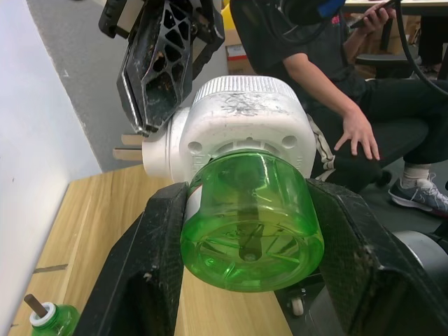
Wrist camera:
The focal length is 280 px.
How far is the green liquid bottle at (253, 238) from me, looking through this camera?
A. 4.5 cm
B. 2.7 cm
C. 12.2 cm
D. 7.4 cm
D
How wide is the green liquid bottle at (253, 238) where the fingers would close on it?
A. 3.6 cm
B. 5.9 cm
A
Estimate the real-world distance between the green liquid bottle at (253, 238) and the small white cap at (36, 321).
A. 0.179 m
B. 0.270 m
B
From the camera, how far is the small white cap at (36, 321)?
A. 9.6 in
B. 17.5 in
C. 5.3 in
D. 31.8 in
A
